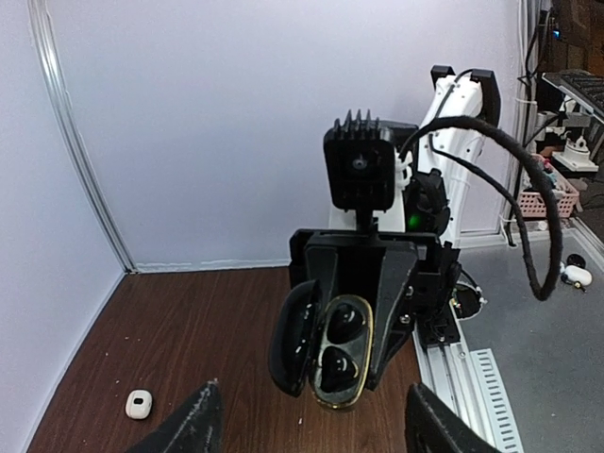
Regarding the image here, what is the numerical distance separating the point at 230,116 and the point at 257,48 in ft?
0.483

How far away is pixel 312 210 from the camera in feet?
2.318

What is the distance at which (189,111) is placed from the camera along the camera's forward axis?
0.592 meters

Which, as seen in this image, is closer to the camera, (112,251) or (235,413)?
(235,413)

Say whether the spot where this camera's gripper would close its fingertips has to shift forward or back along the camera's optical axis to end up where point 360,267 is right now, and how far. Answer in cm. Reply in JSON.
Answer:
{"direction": "forward", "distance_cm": 10.0}

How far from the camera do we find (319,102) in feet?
1.882

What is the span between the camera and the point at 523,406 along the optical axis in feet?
1.153

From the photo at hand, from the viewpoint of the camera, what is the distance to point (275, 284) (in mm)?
671

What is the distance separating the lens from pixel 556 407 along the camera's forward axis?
33.1 cm

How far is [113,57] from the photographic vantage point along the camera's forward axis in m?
0.521

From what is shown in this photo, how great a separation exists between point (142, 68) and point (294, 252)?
23.48 inches

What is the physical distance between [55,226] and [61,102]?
29.8cm

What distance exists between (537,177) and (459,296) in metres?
0.497

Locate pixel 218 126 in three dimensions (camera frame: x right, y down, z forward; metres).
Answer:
(-0.189, -0.225, 0.610)

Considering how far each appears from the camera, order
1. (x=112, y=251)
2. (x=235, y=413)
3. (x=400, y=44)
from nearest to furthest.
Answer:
(x=235, y=413)
(x=400, y=44)
(x=112, y=251)

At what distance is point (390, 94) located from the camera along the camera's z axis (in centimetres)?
55.6

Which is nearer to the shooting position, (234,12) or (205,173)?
(234,12)

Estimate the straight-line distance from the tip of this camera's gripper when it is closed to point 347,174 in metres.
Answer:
0.112

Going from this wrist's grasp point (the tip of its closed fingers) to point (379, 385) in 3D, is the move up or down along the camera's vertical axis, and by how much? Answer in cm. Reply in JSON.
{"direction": "down", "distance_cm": 17.4}

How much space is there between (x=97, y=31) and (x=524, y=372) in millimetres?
1047

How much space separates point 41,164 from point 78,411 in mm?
530

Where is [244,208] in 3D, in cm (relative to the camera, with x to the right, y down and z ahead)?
(-14.9, -6.4, 71.0)

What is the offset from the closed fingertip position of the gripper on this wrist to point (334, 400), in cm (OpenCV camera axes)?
(0.9, 1.3, 2.3)

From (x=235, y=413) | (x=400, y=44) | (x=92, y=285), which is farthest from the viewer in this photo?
(x=92, y=285)

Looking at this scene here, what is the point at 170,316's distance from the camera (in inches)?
24.55

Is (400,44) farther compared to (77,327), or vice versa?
(77,327)

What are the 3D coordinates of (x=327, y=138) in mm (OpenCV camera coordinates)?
(8, -48, 150)
